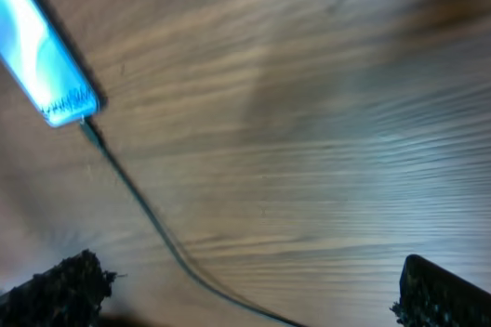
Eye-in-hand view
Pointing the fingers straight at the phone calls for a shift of 166 mm to the left and 75 mm up.
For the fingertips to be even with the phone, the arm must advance 147 mm.
